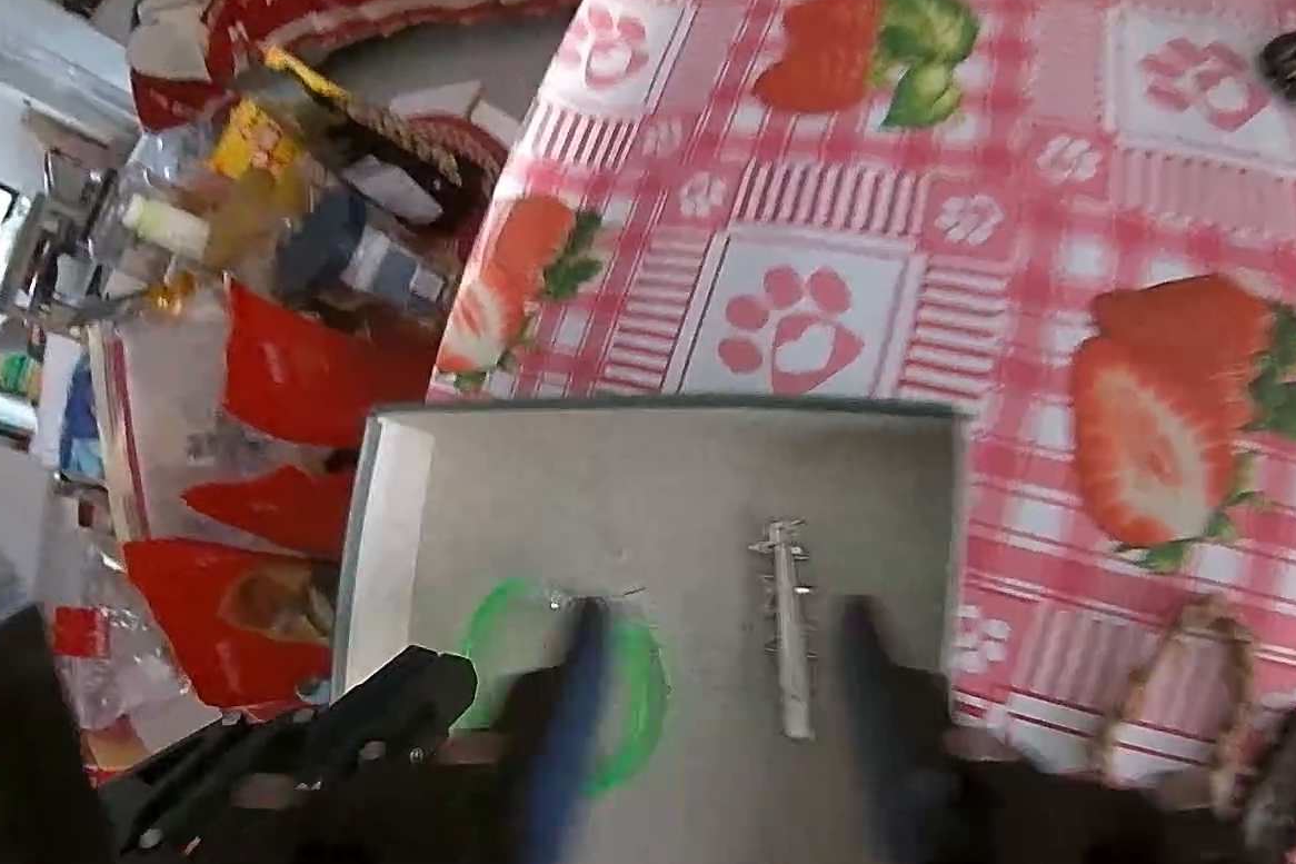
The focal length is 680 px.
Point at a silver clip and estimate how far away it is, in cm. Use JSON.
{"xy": [778, 543], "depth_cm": 19.1}
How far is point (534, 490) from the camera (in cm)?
23.6
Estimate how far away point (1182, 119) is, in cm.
17.0
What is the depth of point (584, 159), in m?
0.272
